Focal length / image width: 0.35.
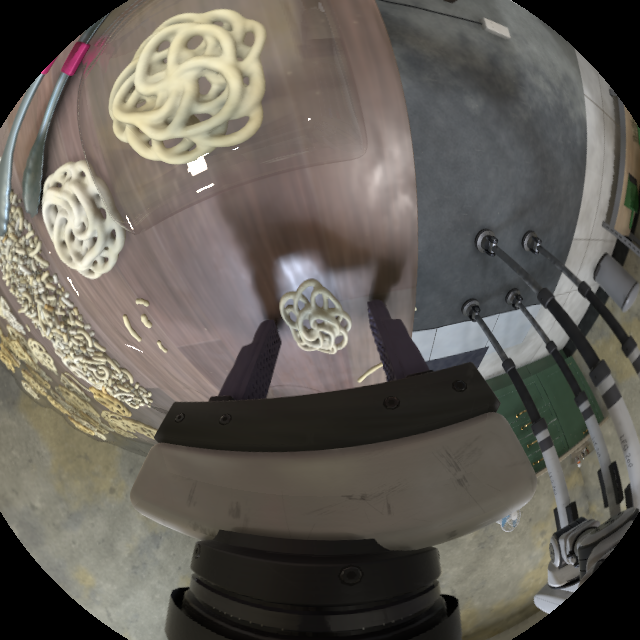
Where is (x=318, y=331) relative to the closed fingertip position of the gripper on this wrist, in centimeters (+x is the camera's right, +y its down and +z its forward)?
(-0.3, 0.6, -0.7)

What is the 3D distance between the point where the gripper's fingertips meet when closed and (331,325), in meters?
0.009

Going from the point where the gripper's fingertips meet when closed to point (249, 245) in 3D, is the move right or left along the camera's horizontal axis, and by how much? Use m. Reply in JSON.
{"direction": "left", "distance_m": 0.041}

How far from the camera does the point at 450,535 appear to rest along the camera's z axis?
0.076ft

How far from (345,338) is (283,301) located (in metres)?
0.050

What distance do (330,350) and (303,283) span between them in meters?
0.063

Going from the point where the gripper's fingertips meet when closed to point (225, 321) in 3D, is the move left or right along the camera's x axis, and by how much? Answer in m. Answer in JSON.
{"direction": "left", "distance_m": 0.072}

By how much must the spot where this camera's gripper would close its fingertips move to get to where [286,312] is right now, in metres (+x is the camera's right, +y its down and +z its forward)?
(-0.023, -0.007, -0.013)

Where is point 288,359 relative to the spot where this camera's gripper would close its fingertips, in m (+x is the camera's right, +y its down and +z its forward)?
(-0.029, 0.032, 0.037)

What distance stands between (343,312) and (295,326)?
0.032 m

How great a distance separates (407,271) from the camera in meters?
0.133

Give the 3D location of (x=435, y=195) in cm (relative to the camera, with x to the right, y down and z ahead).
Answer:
(36.0, -38.8, 56.2)

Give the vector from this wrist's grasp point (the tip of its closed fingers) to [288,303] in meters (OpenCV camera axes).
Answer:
(-0.023, -0.013, -0.005)

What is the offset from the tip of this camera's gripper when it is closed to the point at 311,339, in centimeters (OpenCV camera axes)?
(-0.7, 1.1, -0.5)

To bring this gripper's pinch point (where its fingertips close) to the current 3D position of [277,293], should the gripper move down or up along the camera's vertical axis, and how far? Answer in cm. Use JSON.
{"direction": "up", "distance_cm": 1.9}

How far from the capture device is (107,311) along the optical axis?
14.3 cm

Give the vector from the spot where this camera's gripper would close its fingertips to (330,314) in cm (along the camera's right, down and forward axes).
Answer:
(0.5, -0.5, -1.3)

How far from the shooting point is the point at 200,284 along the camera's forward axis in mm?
134

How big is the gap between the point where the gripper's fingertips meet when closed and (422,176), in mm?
643

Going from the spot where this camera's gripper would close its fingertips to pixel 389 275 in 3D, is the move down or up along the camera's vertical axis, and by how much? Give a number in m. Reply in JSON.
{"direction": "up", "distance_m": 0.030}
